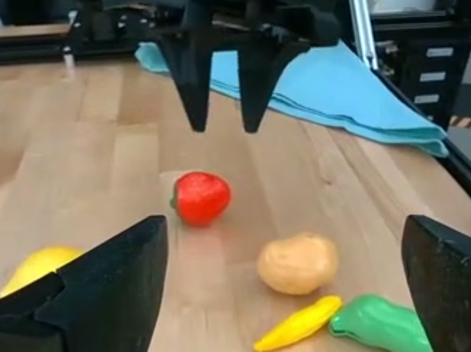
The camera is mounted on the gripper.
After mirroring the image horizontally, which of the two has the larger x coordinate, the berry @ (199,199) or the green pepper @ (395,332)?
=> the berry
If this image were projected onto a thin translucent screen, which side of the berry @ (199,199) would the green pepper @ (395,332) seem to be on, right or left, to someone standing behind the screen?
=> left
